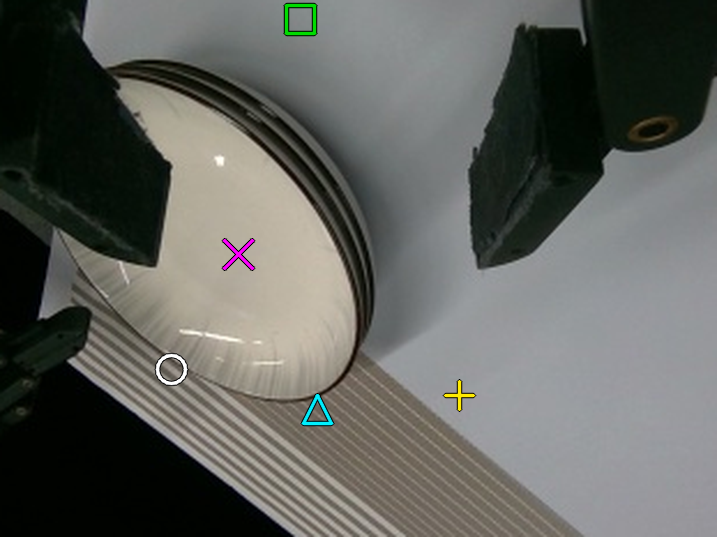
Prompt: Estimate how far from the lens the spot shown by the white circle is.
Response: That's 416 mm.

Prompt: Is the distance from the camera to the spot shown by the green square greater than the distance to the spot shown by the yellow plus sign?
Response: no

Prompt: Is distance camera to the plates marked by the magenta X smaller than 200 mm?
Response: no

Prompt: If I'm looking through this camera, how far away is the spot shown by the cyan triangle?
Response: That's 360 mm.

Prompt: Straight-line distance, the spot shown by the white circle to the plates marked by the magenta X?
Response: That's roughly 187 mm.

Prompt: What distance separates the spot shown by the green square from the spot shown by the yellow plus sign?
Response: approx 209 mm

